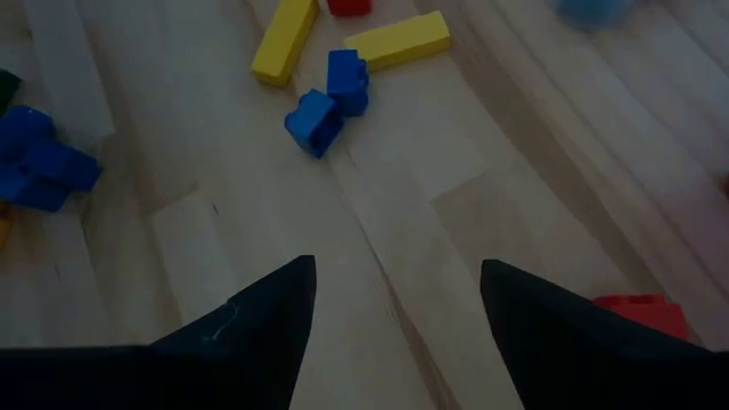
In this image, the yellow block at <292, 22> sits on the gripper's left.
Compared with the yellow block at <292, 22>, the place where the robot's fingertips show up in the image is lower.
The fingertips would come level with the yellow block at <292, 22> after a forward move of 8.2 inches.
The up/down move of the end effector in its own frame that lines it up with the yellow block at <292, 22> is 3.5 inches up.
